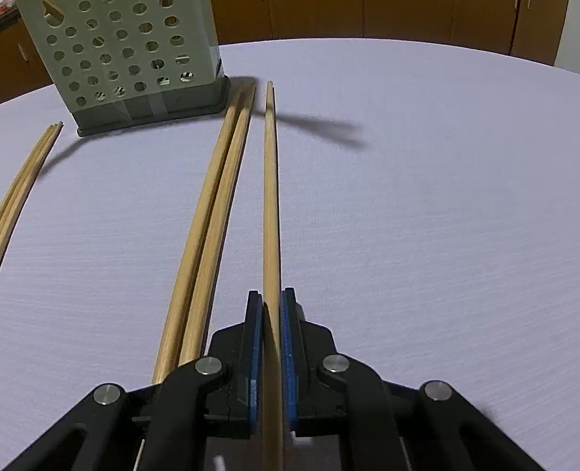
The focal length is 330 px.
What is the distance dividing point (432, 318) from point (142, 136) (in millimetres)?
222

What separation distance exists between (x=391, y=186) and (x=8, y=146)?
0.365 m

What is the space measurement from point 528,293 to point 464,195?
0.067 meters

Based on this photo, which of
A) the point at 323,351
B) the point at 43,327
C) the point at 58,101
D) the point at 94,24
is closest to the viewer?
the point at 323,351

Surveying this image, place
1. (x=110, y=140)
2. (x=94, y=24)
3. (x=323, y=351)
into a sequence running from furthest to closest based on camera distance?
(x=110, y=140)
(x=94, y=24)
(x=323, y=351)

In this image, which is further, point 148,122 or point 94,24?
point 148,122

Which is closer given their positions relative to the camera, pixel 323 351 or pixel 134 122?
pixel 323 351

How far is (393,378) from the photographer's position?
0.378ft

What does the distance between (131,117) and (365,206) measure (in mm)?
189

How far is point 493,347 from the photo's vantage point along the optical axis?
0.117 m

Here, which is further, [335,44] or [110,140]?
[335,44]

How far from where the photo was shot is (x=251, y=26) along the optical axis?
1151 mm

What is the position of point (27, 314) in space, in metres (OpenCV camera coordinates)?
(-0.143, 0.046, 0.135)

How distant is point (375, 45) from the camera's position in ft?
0.975

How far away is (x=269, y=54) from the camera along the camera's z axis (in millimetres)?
290

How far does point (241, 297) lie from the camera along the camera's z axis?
140mm

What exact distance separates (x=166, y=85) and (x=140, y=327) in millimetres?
170

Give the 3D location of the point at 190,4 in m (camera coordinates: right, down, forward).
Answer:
(-0.060, -0.143, 0.160)

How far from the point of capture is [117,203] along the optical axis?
0.180 metres

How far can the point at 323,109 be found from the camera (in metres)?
0.224

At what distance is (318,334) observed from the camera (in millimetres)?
93

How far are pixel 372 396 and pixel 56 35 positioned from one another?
0.878ft

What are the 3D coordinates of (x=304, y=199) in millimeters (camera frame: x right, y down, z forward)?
(8, -19, 173)
